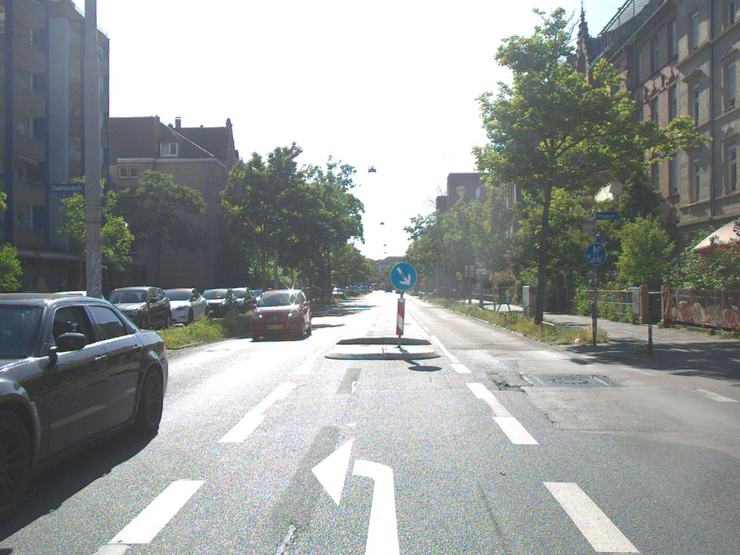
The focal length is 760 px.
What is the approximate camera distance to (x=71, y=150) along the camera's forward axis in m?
56.3

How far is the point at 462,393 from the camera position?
34.1 ft

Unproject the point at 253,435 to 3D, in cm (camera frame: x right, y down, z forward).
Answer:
(-119, 154, 773)

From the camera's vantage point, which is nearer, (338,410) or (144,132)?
(338,410)

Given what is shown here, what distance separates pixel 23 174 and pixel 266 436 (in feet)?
156

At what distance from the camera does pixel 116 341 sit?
7.13 metres

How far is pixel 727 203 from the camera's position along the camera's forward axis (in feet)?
115

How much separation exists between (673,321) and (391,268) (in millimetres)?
13465

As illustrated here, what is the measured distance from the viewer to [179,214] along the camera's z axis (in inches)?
2853

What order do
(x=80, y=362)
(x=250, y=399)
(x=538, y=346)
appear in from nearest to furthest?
(x=80, y=362) → (x=250, y=399) → (x=538, y=346)

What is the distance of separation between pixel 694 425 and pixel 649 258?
26.2m

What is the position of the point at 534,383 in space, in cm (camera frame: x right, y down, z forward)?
(251, 154, 1162)

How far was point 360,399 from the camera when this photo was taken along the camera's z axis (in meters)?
10.1

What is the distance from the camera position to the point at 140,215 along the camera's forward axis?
204ft

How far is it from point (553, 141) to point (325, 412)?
19080mm

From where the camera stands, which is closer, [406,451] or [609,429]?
[406,451]

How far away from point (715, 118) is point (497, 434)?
3302 cm

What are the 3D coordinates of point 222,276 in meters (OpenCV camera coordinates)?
(-13.98, -0.12, 71.85)

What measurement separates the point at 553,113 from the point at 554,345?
6.92m

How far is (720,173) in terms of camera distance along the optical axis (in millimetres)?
35463

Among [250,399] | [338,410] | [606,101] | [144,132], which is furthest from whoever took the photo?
[144,132]

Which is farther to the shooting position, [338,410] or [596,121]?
[596,121]

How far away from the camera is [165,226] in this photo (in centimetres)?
6152
